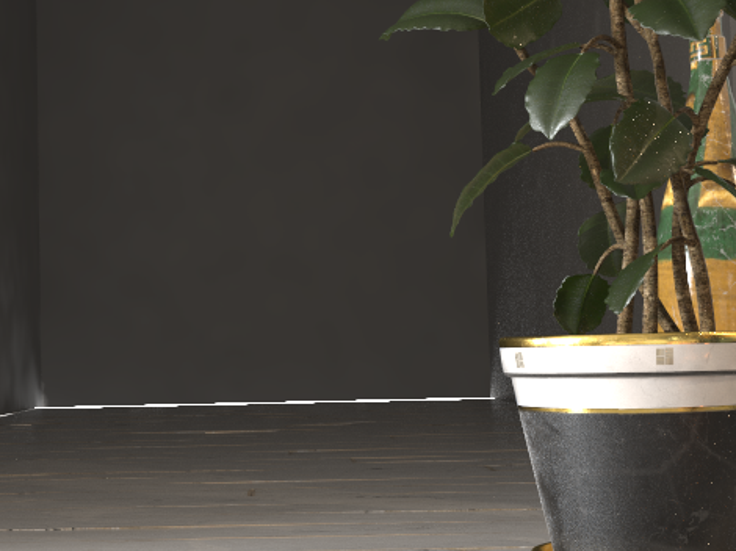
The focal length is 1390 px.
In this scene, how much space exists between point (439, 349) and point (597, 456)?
21.5ft

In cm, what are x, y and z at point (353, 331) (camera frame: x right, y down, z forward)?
(-9, 33, 817)

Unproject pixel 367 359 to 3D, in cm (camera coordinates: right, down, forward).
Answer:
(-1, 49, 817)

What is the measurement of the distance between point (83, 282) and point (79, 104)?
42.1 inches

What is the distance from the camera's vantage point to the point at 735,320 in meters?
2.28

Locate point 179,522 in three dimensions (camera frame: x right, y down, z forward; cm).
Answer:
(-32, 42, 233)

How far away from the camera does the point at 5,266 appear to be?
707 centimetres

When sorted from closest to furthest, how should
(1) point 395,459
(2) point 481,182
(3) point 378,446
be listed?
(2) point 481,182 < (1) point 395,459 < (3) point 378,446

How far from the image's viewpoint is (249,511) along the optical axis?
2.48 meters

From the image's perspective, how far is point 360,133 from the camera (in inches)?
324

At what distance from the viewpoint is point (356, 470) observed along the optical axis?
10.9 ft

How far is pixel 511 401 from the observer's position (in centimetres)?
743

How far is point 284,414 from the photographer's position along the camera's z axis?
6.53 m

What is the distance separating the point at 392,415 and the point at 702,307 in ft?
14.8

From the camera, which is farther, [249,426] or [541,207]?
[541,207]

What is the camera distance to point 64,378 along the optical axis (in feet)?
26.4

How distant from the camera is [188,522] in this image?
233 centimetres

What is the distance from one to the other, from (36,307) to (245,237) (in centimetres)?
129

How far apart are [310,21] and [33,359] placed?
2.58m

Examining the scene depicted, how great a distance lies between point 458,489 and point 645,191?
1.28 metres

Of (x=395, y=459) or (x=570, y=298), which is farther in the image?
(x=395, y=459)

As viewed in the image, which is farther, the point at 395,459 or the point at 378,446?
the point at 378,446

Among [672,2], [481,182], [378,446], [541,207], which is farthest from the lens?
[541,207]
